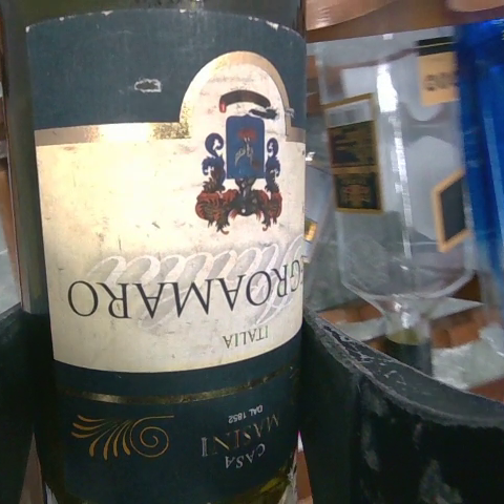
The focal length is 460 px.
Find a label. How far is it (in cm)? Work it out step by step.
Pixel: (351, 114)
Edge pixels: (348, 98), (360, 212)
Apparent span = sqrt((360 - 348)^2 + (212 - 98)^2) = 115 px
Real span: about 7.1 cm
Distance = focal length * real span / apparent span = 460 * 7.1 / 115 = 28.4 cm
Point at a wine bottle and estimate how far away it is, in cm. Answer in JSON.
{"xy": [156, 84], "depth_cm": 8.5}
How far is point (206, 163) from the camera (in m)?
0.09
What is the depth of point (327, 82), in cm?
28.8
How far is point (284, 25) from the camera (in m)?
0.10
